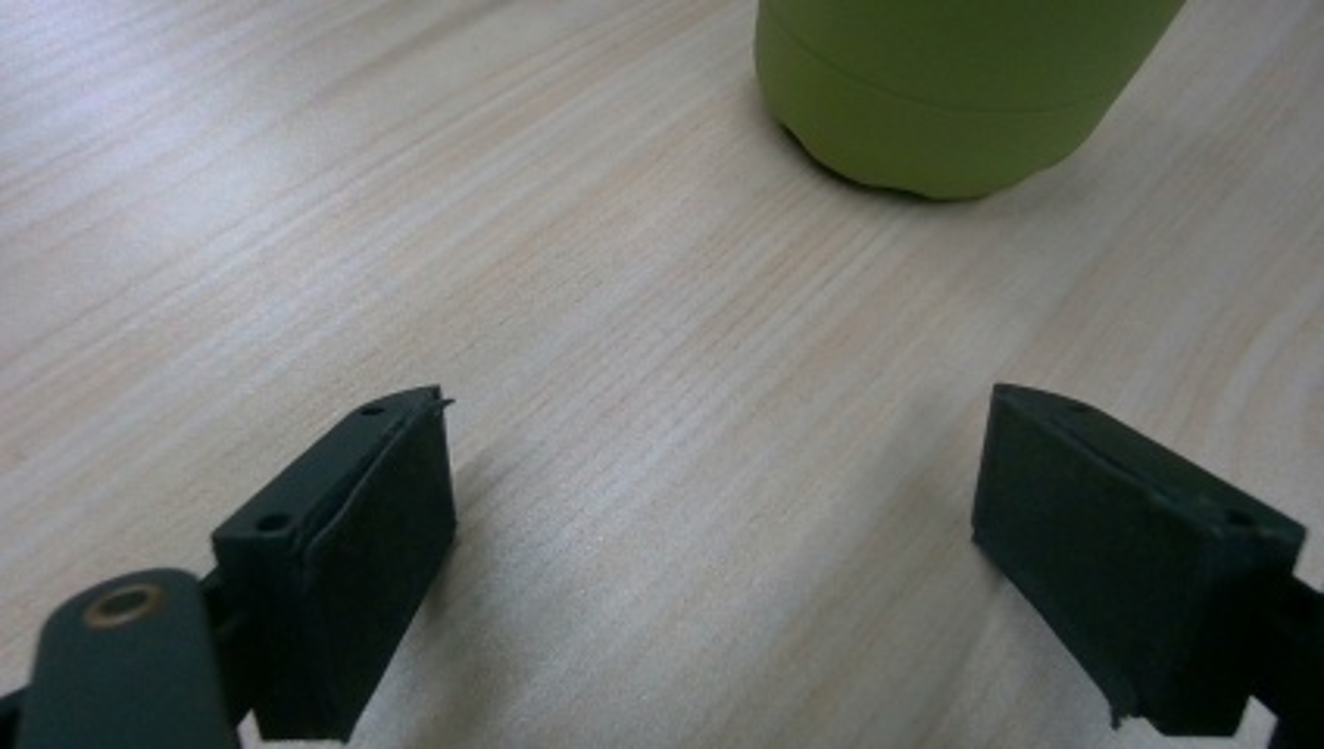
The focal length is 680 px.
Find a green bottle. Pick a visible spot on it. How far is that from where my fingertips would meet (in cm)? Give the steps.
Where the fingertips would meet: pixel (720, 419), depth ≈ 11.4 cm
Green bottle: pixel (941, 95), depth ≈ 11.1 cm
Ahead = object depth − fingertip depth = 11.1 − 11.4 = -0.3 cm
Right of the fingertips ≈ 3.6 cm
Down from the fingertips ≈ -5.4 cm
Distance = √(ahead² + right² + down²) = √((-0.3)² + 3.6² + (-5.4)²) = 6.5 cm
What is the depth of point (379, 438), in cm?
7.4
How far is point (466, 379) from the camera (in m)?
0.116
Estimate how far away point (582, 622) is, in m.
0.096
